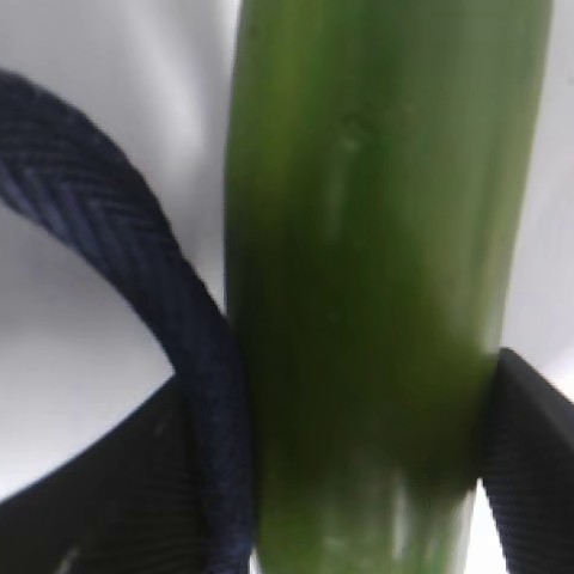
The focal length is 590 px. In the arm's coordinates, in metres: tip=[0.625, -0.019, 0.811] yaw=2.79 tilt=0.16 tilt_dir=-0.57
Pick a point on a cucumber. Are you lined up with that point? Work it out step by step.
Cucumber: pixel (382, 116)
Spot straight below the gripper: (351, 388)
Offset right in the picture ≈ 0.007 m
Offset up in the picture ≈ 0.057 m
Picture right, in the arm's axes = (cos(yaw), sin(yaw)) = (cos(2.79), sin(2.79)) = (-0.939, 0.344)
Picture up, in the arm's axes = (-sin(yaw), cos(yaw)) = (-0.344, -0.939)
Move = offset right * picture right + offset up * picture up = 0.007 * (-0.939, 0.344) + 0.057 * (-0.344, -0.939) = (-0.026, -0.051) m
New position = tip + move = (0.625, -0.019) + (-0.026, -0.051) = (0.599, -0.070) m
Length of the move = sqrt((-0.026)^2 + (-0.051)^2) = 0.057 m
Lined up (within 0.02 m)? 0.057 >= 0.02, so no
